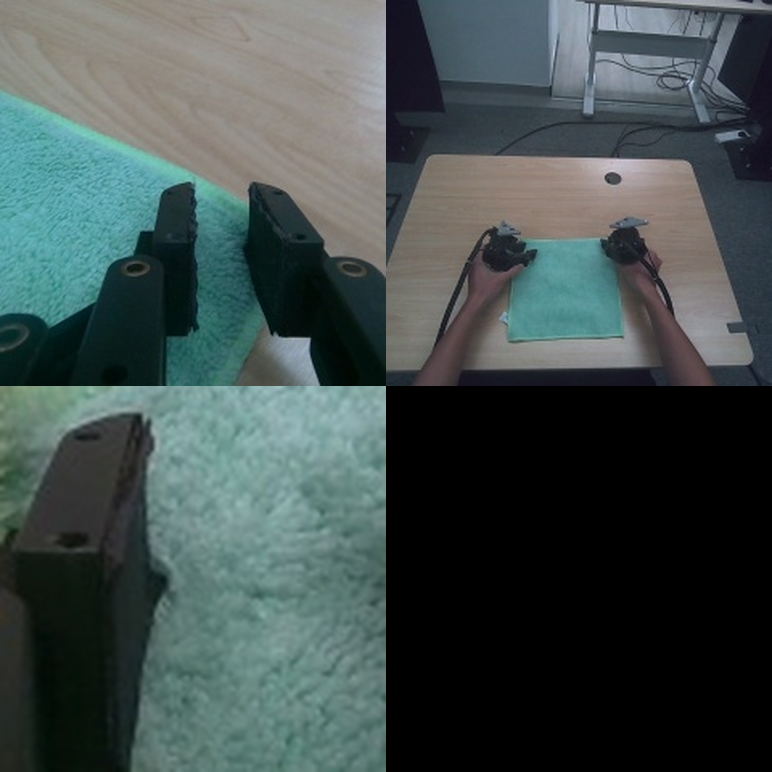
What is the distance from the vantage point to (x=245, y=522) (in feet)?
0.338

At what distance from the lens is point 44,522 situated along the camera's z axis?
0.078 metres

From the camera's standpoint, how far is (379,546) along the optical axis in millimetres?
104

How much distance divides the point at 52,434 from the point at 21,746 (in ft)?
0.187

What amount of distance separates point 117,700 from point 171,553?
26 millimetres

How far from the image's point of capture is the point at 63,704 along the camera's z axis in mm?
78

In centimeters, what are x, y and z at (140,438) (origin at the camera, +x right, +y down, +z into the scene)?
(-0.6, -1.6, 9.5)

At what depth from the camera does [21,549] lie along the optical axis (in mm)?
75

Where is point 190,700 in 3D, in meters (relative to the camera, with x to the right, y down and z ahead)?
(0.000, 0.013, 0.094)

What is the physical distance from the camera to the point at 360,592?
10.1cm

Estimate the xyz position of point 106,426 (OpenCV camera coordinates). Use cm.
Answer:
(-1.0, -1.8, 9.6)

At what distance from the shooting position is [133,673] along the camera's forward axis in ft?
0.280

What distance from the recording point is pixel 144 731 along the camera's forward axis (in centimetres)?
9.2

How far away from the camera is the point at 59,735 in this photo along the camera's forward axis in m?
0.079
